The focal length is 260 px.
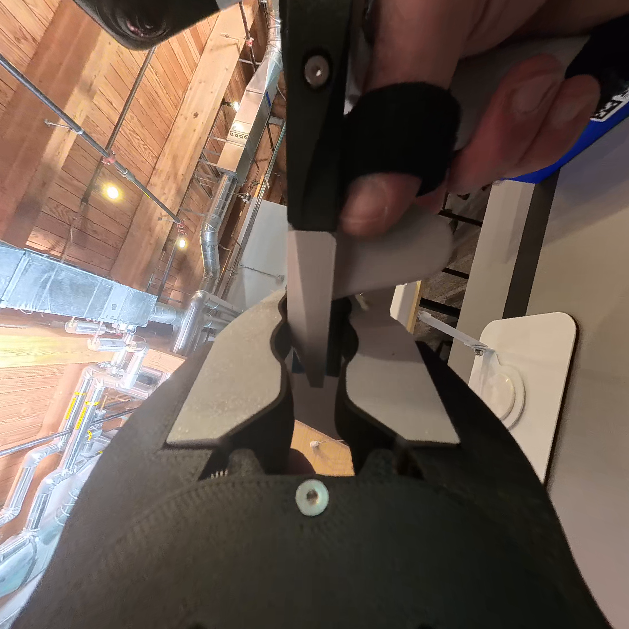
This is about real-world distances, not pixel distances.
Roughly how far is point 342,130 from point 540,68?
0.066 meters

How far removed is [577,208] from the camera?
32.5 centimetres

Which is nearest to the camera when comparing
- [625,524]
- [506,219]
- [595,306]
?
[625,524]

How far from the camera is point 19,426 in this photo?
2.473 m

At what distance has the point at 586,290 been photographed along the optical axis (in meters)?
0.281

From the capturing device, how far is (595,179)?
0.312m

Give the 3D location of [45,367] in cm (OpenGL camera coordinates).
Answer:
(-259.1, -51.0, -254.3)

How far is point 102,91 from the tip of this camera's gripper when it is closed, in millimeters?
3417

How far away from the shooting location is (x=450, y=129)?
0.236 feet

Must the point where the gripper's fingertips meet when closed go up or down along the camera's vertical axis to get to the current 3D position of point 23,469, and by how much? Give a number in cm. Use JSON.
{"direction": "down", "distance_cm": 132.2}

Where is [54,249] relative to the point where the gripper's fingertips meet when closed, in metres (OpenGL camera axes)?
(-2.269, 0.557, -2.160)

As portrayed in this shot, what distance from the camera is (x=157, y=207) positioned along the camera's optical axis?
2973 mm

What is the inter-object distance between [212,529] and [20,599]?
14.777ft

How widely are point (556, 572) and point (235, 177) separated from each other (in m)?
3.857

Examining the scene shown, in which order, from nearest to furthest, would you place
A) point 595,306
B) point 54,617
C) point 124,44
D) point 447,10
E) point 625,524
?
point 54,617, point 447,10, point 124,44, point 625,524, point 595,306

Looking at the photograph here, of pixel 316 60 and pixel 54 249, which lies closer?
pixel 316 60

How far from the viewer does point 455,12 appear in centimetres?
6.2

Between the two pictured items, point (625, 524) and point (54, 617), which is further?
point (625, 524)

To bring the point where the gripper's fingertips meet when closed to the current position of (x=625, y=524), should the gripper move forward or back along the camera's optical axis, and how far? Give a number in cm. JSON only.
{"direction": "forward", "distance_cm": 5.0}

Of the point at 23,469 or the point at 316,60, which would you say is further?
the point at 23,469

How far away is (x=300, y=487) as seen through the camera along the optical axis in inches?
1.99

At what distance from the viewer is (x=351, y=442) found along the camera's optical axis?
2.88 inches

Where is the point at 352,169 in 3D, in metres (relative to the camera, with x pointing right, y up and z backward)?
(0.011, 0.042, -0.075)

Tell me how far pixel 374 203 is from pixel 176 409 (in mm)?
78

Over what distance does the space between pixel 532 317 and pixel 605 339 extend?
93 mm

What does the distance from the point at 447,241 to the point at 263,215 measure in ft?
17.435

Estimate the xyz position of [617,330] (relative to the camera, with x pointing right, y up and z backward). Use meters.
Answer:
(0.274, -0.014, -0.239)
